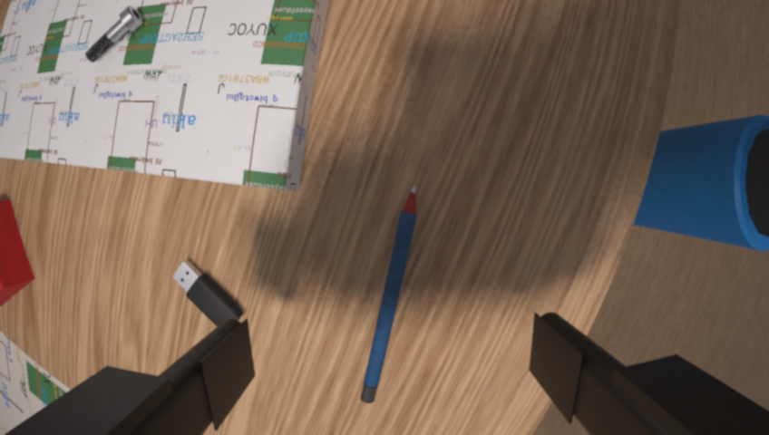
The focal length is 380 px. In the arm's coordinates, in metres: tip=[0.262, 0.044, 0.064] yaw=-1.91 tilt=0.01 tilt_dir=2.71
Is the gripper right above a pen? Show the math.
Pen: at (390, 298)
Where the gripper would land: (390, 300)
Error right in the picture ~ 0.000 m
Error up in the picture ~ 0.001 m
Picture right, in the arm's axes = (cos(yaw), sin(yaw)) = (cos(-1.91), sin(-1.91)) = (-0.333, -0.943)
Picture up, in the arm's axes = (-sin(yaw), cos(yaw)) = (0.943, -0.333)
Move = error right * picture right + error up * picture up = 0.000 * (-0.333, -0.943) + 0.001 * (0.943, -0.333) = (0.001, 0.000) m
Target = tip + move = (0.262, 0.044) + (0.001, 0.000) = (0.263, 0.044) m
Length of the move = sqrt(0.001**2 + 0.000**2) = 0.001 m
Lined up (within 0.02 m)? 0.001 < 0.02, so yes
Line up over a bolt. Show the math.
Bolt: at (115, 33)
Where the gripper would land: (390, 300)
Error right in the picture ~ -0.131 m
Error up in the picture ~ 0.133 m
Picture right, in the arm's axes = (cos(yaw), sin(yaw)) = (cos(-1.91), sin(-1.91)) = (-0.333, -0.943)
Picture up, in the arm's axes = (-sin(yaw), cos(yaw)) = (0.943, -0.333)
Move = error right * picture right + error up * picture up = -0.131 * (-0.333, -0.943) + 0.133 * (0.943, -0.333) = (0.169, 0.079) m
Target = tip + move = (0.262, 0.044) + (0.169, 0.079) = (0.431, 0.123) m
Length of the move = sqrt(0.169**2 + 0.079**2) = 0.187 m
Lined up already (within 0.02 m)? 0.187 >= 0.02, so no
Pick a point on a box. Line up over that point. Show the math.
Box: at (163, 87)
Where the gripper would land: (390, 300)
Error right in the picture ~ -0.102 m
Error up in the picture ~ 0.103 m
Picture right, in the arm's axes = (cos(yaw), sin(yaw)) = (cos(-1.91), sin(-1.91)) = (-0.333, -0.943)
Picture up, in the arm's axes = (-sin(yaw), cos(yaw)) = (0.943, -0.333)
Move = error right * picture right + error up * picture up = -0.102 * (-0.333, -0.943) + 0.103 * (0.943, -0.333) = (0.131, 0.062) m
Target = tip + move = (0.262, 0.044) + (0.131, 0.062) = (0.393, 0.106) m
Length of the move = sqrt(0.131**2 + 0.062**2) = 0.145 m
Lined up already (within 0.02 m)? 0.145 >= 0.02, so no
